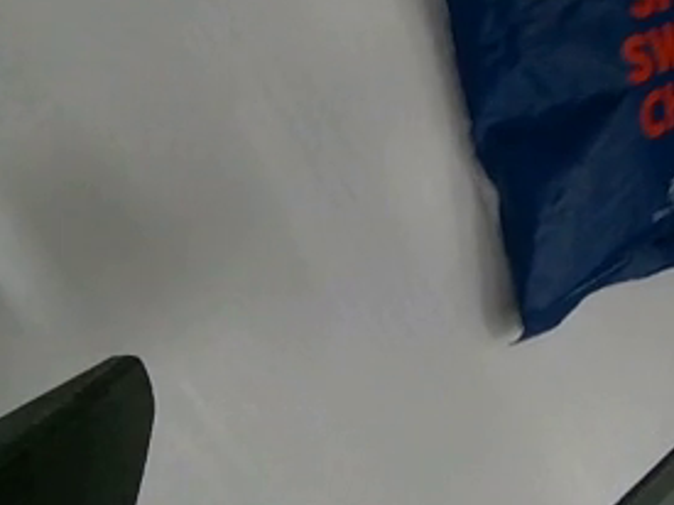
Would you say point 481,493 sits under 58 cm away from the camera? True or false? True.
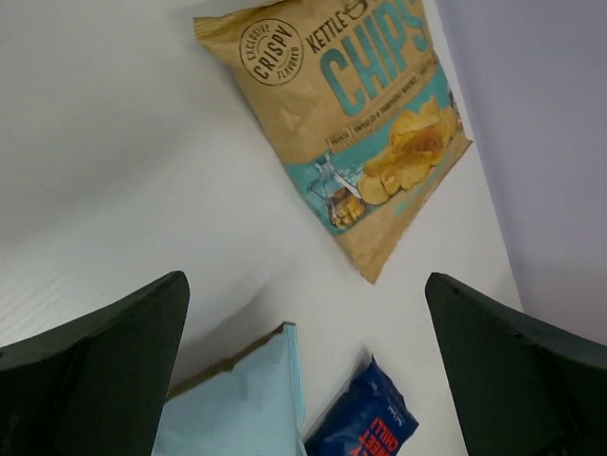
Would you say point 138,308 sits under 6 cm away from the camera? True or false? False.
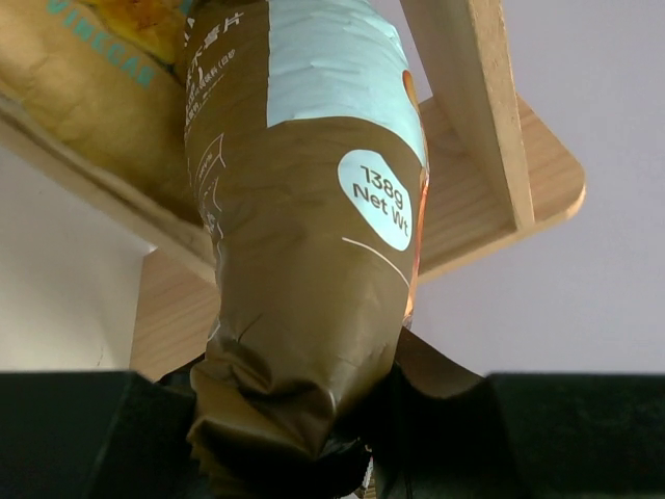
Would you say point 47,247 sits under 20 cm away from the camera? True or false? False.
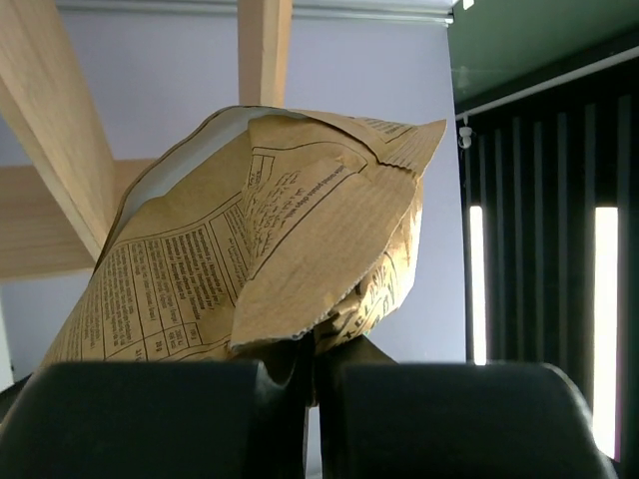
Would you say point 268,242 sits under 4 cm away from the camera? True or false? False.
